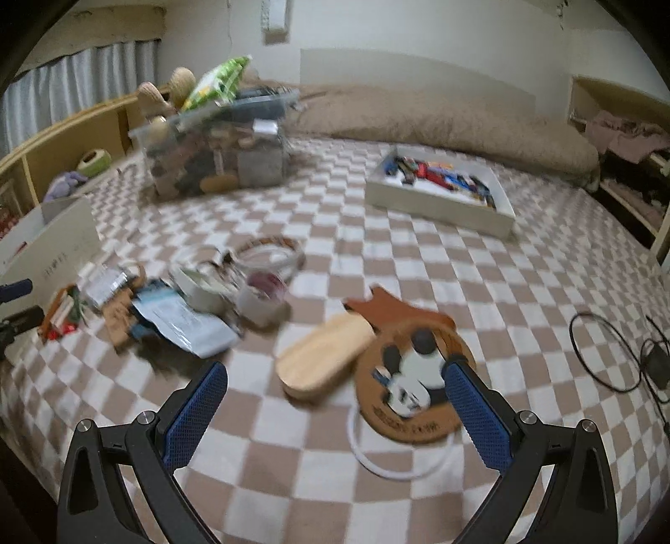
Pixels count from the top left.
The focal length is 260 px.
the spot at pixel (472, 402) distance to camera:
7.9 centimetres
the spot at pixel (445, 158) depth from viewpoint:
59.3 centimetres
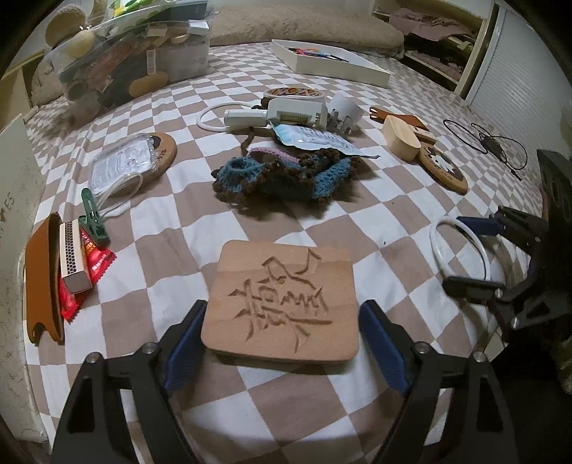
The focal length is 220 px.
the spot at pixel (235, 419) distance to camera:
8.1 centimetres
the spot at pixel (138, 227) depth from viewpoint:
13.8 centimetres
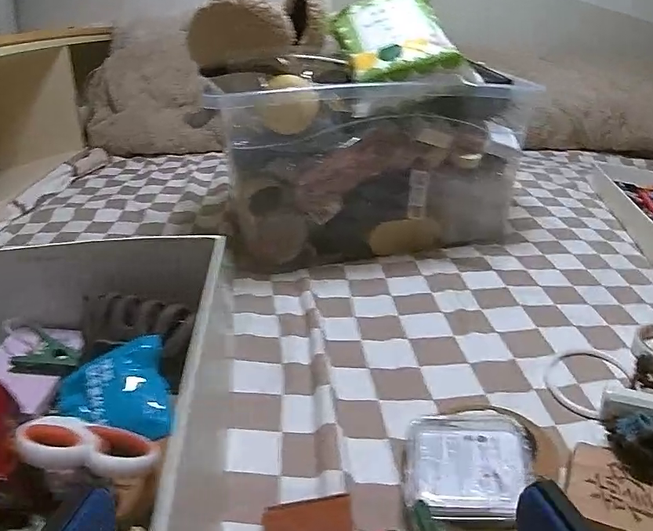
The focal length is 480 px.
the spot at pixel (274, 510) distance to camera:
22.0 centimetres
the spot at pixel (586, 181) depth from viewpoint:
78.7 centimetres
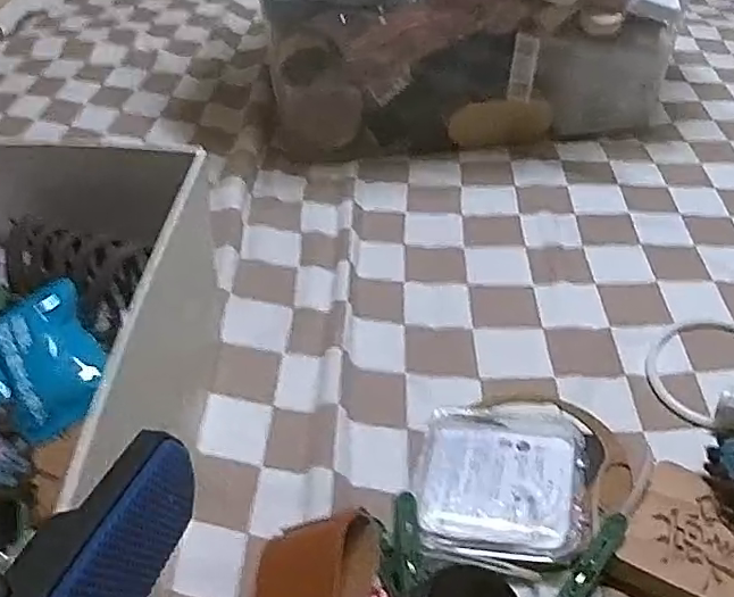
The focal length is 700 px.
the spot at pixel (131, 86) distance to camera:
61.8 centimetres
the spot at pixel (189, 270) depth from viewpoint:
30.5 centimetres
